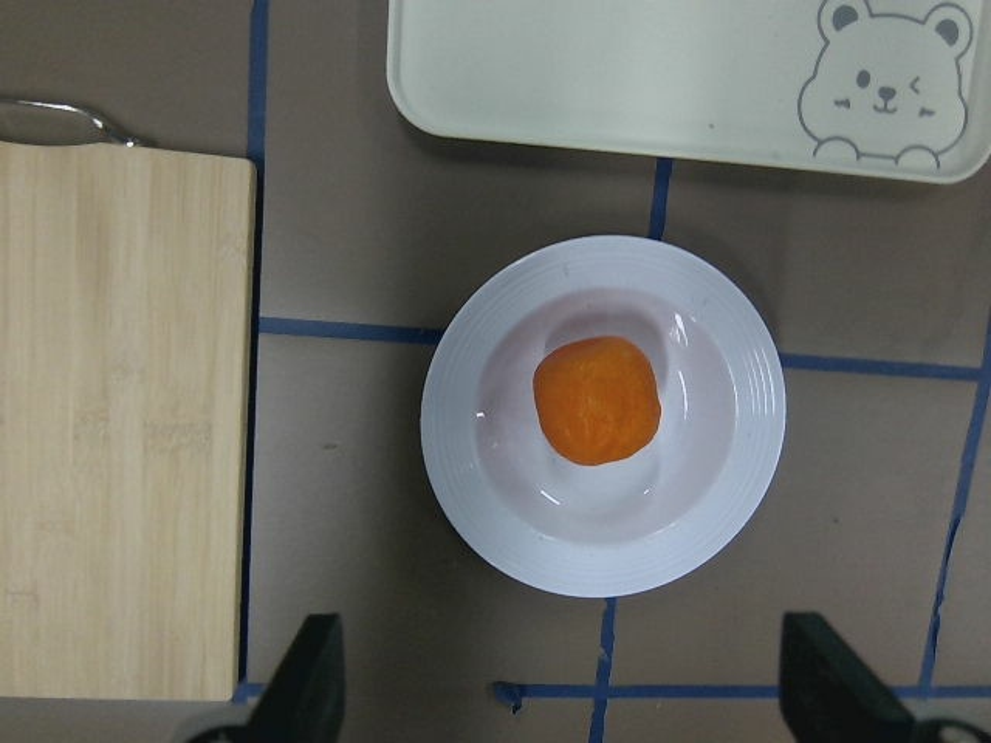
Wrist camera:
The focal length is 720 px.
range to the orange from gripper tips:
24 cm
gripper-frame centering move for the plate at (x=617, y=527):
Right: 6 cm / down: 7 cm
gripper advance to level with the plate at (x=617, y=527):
29 cm
